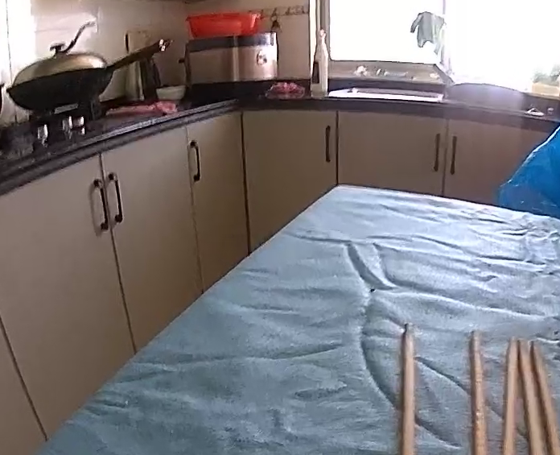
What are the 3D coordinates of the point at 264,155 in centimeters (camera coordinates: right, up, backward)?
(-5.9, 26.9, -181.7)

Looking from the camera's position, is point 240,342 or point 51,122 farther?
point 51,122

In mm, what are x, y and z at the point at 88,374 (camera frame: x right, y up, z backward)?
(-486, -342, -1136)

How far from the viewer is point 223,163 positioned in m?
1.72

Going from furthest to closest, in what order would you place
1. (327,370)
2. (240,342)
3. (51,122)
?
(51,122) → (240,342) → (327,370)

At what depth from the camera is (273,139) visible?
1784mm

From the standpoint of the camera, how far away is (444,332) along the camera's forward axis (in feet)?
1.20

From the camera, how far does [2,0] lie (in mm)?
1314

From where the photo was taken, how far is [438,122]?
1.55 meters

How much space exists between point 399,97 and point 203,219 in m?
0.82

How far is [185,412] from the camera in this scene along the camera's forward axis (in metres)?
0.28

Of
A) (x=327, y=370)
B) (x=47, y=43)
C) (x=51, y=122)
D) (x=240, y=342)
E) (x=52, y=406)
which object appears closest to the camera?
(x=327, y=370)

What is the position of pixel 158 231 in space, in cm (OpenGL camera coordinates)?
(-34.5, -0.2, -139.3)

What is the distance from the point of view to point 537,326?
0.37 m

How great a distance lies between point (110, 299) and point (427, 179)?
1065 mm

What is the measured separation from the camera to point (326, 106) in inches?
66.05

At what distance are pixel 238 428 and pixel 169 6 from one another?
2256mm

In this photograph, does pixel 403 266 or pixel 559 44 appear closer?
pixel 403 266

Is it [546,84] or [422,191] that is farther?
[546,84]

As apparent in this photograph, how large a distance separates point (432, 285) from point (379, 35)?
78.20 inches

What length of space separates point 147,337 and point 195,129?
25.45 inches

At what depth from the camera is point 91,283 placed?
44.74 inches

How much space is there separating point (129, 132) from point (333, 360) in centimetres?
105.3
